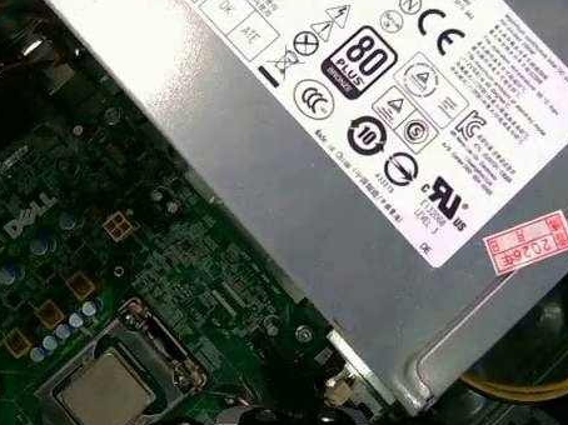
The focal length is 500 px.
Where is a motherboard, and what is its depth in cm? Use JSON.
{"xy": [85, 300], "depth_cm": 22.1}
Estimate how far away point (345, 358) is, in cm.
22.4
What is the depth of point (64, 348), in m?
0.218
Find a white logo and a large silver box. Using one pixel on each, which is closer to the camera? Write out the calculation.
White logo: at (13, 228), depth ≈ 22.4 cm
Large silver box: at (419, 321), depth ≈ 8.4 cm
Depths: 8.4 < 22.4
Closer to the camera: large silver box
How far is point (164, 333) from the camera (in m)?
0.220
